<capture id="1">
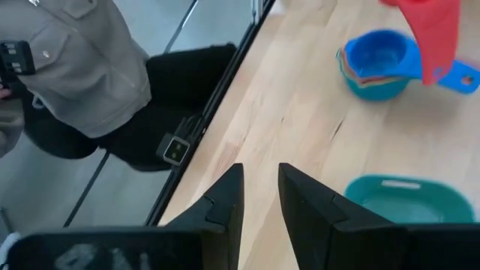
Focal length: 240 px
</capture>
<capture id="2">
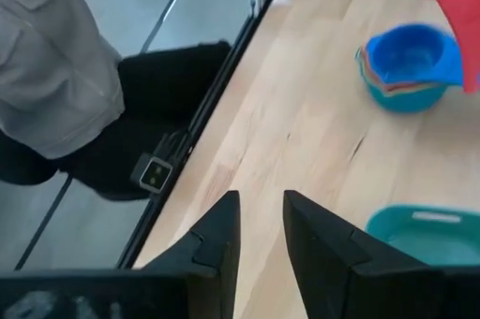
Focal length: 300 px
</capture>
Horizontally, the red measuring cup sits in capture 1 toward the right.
